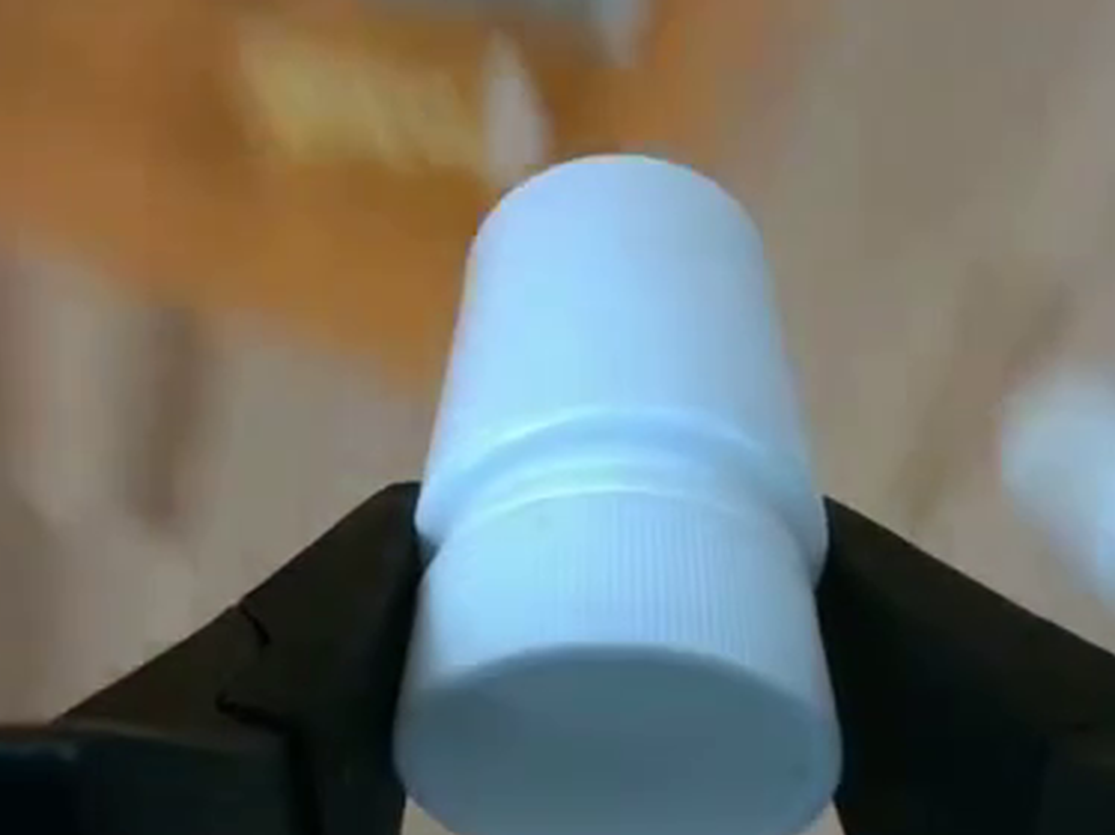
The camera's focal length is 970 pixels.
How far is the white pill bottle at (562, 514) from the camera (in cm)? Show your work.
Real span ≈ 3.8 cm
Edge pixels: (418, 514), (824, 514)
Span in the image = 824 - 418 = 406 px
Distance from the camera = focal length × real span / span in the image = 970 × 3.8 / 406 = 9.1 cm
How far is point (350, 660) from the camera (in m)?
0.070
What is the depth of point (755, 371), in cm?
9.6
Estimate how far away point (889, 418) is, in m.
0.259
